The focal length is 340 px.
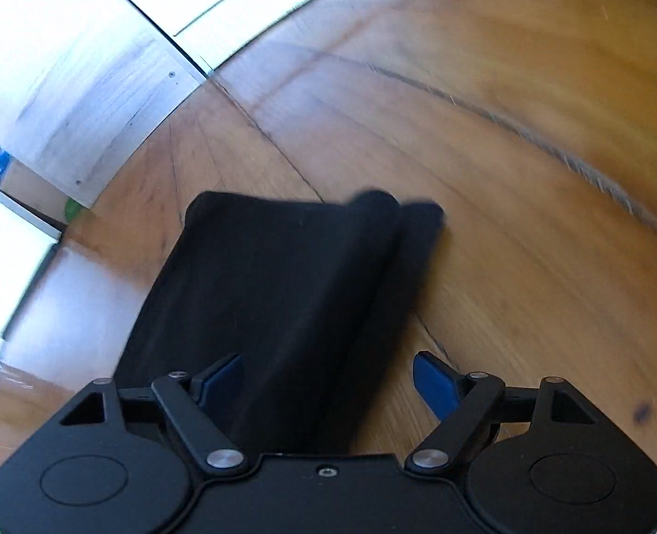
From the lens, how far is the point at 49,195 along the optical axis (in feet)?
2.224

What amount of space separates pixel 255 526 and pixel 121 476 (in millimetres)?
26

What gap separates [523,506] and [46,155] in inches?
36.25

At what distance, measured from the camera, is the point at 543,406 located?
70 mm

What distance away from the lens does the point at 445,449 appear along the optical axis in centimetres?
5.8

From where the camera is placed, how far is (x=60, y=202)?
27.87 inches

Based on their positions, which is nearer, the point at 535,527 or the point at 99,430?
the point at 535,527

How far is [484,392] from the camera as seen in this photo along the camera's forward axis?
8.2 cm

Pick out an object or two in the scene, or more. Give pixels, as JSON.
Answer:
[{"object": "garment", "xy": [277, 283]}]

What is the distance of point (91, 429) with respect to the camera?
56mm

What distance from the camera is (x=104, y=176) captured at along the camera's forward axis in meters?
0.681

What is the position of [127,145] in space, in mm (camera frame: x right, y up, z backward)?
(-454, 280, -663)

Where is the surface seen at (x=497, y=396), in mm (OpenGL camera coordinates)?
(45, -34, -79)

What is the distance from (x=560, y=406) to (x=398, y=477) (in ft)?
0.176

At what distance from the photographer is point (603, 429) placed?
0.176 ft
